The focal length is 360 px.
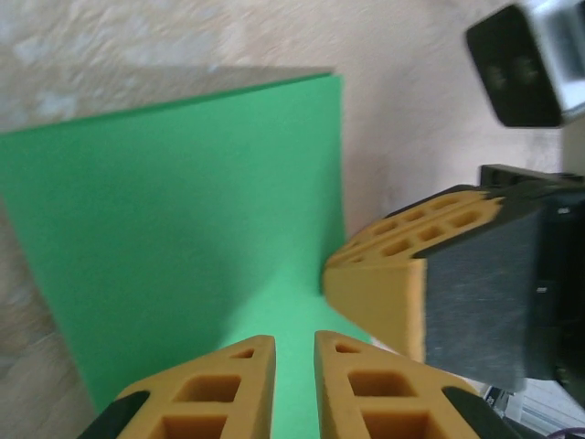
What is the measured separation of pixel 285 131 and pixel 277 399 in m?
0.094

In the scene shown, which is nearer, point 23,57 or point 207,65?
point 23,57

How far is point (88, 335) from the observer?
0.075m

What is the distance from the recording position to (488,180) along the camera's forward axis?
16.0 cm

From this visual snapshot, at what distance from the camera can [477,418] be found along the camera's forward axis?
0.178 ft

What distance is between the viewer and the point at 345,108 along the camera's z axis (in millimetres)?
126

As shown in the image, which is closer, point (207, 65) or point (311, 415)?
point (207, 65)

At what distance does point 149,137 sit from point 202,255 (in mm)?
33

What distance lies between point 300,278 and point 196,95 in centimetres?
7.0

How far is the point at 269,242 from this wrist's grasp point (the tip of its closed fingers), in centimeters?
3.2

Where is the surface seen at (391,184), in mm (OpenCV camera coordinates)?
(46, -15, 160)

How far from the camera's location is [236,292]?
0.104 meters

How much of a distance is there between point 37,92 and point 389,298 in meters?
0.102

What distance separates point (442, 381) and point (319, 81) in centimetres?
9.0

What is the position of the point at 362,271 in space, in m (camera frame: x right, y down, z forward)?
(0.024, 0.018, 0.116)

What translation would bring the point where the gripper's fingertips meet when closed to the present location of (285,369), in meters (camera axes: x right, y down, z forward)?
(-0.002, 0.021, 0.035)

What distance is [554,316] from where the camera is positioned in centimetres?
11.2

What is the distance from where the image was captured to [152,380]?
68 mm

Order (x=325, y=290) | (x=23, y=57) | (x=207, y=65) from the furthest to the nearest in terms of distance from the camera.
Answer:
(x=325, y=290), (x=207, y=65), (x=23, y=57)

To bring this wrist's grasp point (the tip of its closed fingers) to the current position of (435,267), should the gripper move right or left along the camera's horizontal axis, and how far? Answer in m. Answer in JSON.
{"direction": "right", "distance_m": 0.042}

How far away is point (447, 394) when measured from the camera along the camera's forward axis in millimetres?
61

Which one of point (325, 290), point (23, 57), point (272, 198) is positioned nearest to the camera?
point (23, 57)

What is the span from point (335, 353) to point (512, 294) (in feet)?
0.209

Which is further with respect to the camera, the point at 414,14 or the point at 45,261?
the point at 414,14

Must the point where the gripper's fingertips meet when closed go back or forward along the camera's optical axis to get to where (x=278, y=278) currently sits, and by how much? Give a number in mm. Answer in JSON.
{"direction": "forward", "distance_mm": 23}

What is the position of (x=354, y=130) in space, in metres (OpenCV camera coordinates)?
(0.024, -0.032, 0.132)

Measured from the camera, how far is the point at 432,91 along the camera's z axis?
0.173 metres
